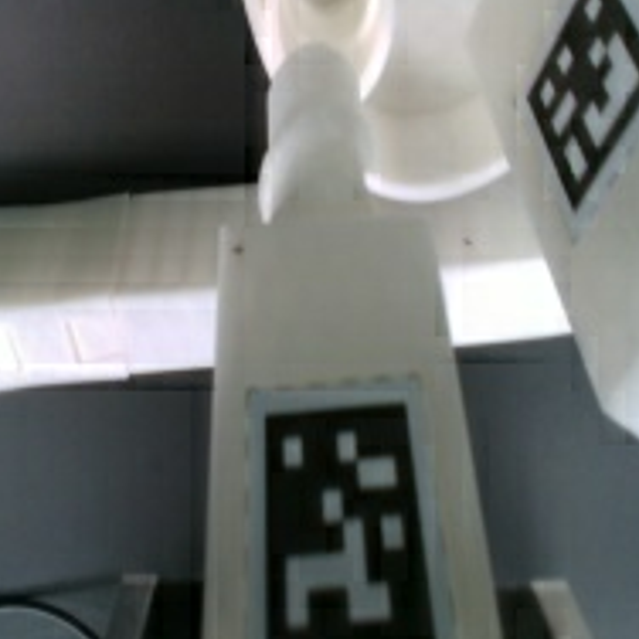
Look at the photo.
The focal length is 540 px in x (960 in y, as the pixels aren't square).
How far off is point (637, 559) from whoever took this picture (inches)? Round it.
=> About 12 in.
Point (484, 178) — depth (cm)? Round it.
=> Close to 15 cm.
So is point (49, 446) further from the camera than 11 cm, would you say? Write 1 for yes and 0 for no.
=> 1
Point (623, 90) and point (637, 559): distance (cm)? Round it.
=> It comes to 25 cm.
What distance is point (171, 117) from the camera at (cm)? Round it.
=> It's roughly 18 cm from the lens.
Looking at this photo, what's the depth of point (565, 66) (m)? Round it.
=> The depth is 0.11 m.
